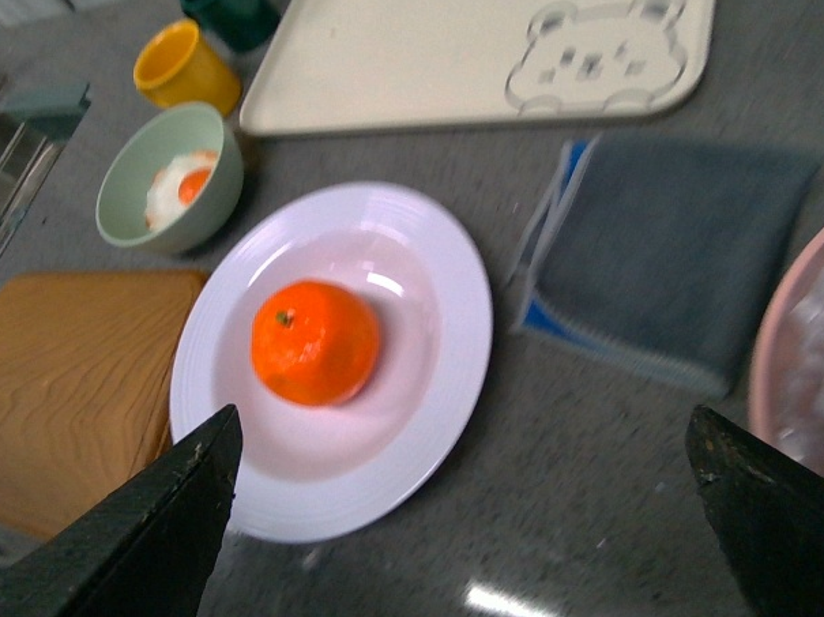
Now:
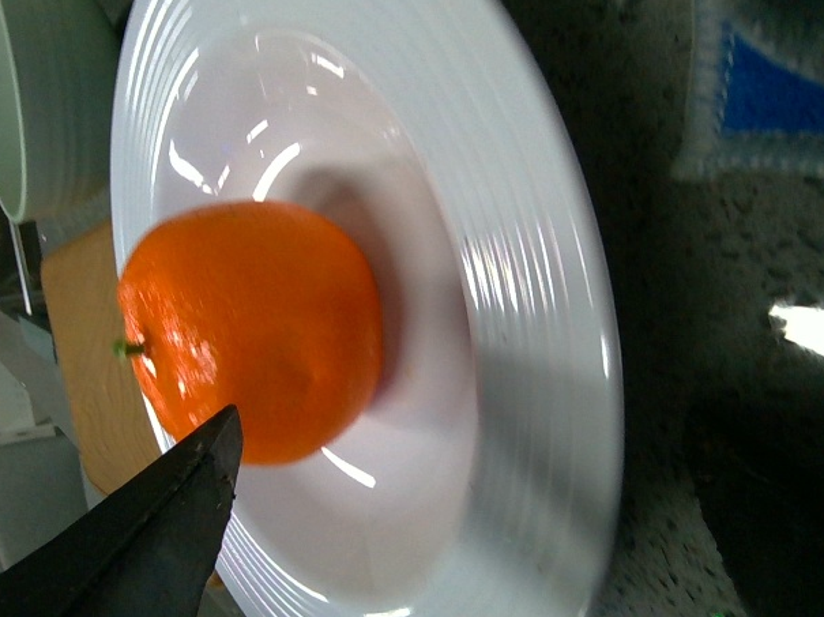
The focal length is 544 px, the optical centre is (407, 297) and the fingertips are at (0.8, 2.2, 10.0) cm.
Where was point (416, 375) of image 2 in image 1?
[382, 387]
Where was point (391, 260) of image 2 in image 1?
[386, 338]
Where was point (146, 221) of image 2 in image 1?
[248, 278]
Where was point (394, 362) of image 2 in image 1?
[370, 382]
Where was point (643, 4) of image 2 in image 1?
[510, 287]
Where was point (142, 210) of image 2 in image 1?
[248, 272]
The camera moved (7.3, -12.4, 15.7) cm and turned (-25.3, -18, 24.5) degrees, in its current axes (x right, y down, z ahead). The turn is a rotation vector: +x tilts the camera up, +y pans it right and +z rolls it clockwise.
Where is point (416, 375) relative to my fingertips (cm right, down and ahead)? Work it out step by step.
Same point in image 1: (382, 387)
Lens distortion: small
With the camera's turn undone = (382, 387) rotated by (25.3, 18, -24.5) degrees = (544, 110)
Disparity in y = 110 - 375 = -265 px
Pixels from centre = 110 - 297 = -187 px
Depth = (focal length * move down - pixels from centre * move ahead) / disparity = (544 * (-12.4) - (-187) * 15.7) / (-265) = (-6745.6 - (-2935.9)) / (-265) = -3809.7 / (-265) = 14.4 cm
Right of the camera = (x - centre x) * depth / focal length = (416 - 407) * 14.4 / 544 = 0.2 cm
Down from the camera = (y - centre y) * depth / focal length = (375 - 297) * 14.4 / 544 = 2.1 cm
From the fingertips = (right, down, depth) - fingertips = (0.2, 2.1, 14.4) - (0.8, 2.2, 10.0) = (-0.6, -0.1, 4.4) cm
Between the fingers? no
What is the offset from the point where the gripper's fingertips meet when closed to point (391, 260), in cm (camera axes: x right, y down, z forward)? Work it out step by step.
Same point in image 1: (386, 338)
Lens distortion: small
With the camera's turn undone = (386, 338) rotated by (25.3, 18, -24.5) degrees = (528, 57)
Disparity in y = 57 - 260 = -203 px
Pixels from centre = 57 - 297 = -240 px
Depth = (focal length * move down - pixels from centre * move ahead) / disparity = (544 * (-12.4) - (-240) * 15.7) / (-203) = (-6745.6 - (-3768)) / (-203) = -2977.6 / (-203) = 14.7 cm
Right of the camera = (x - centre x) * depth / focal length = (391 - 407) * 14.7 / 544 = -0.4 cm
Down from the camera = (y - centre y) * depth / focal length = (260 - 297) * 14.7 / 544 = -1.0 cm
From the fingertips = (right, down, depth) - fingertips = (-0.4, -1.0, 14.7) - (0.8, 2.2, 10.0) = (-1.2, -3.2, 4.7) cm
Between the fingers? no
